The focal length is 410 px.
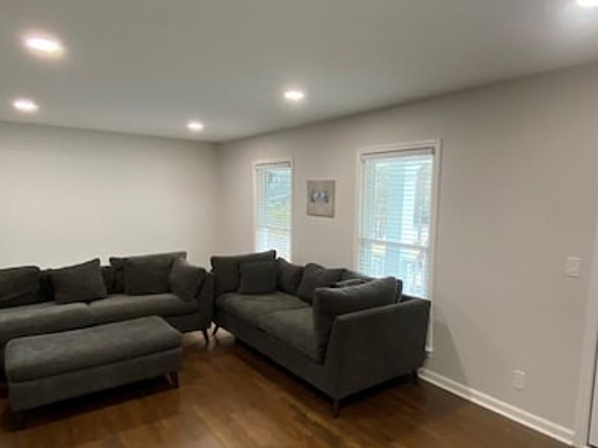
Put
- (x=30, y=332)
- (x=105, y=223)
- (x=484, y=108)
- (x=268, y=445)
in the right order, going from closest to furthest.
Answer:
(x=268, y=445) → (x=484, y=108) → (x=30, y=332) → (x=105, y=223)

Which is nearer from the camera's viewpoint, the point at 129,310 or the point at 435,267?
the point at 435,267

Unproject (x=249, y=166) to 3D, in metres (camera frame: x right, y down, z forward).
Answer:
(-0.67, -0.78, 6.07)

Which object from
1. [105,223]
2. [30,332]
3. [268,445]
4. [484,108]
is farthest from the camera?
[105,223]

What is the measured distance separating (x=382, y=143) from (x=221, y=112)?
5.40 ft

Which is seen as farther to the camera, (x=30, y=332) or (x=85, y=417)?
(x=30, y=332)

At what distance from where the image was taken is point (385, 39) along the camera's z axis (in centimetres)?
226

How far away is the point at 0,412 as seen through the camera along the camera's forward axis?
10.0 feet

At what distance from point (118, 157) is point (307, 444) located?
4918 millimetres

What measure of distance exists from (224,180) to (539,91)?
4906mm

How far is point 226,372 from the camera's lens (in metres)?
3.74

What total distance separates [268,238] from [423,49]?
3.85 m

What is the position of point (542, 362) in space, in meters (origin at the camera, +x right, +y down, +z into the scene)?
(1.67, 0.95, 2.65)

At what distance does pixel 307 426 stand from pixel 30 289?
310 centimetres

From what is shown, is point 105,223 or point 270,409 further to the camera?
point 105,223

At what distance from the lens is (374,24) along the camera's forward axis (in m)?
2.07

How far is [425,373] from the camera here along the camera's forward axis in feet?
11.5

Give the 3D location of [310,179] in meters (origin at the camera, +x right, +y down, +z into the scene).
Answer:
(0.16, -0.49, 4.83)

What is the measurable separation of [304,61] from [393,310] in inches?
73.5

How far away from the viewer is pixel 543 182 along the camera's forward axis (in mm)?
2666

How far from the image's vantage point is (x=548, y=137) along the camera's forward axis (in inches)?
104

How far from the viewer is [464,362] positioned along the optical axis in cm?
317

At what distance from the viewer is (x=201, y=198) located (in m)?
6.79
